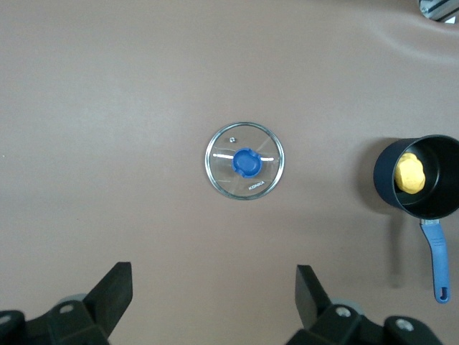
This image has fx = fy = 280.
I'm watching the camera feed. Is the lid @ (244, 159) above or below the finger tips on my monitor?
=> above
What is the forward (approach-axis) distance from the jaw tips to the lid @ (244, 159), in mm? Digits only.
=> 393
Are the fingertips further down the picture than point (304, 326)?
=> no
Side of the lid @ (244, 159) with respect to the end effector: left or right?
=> right
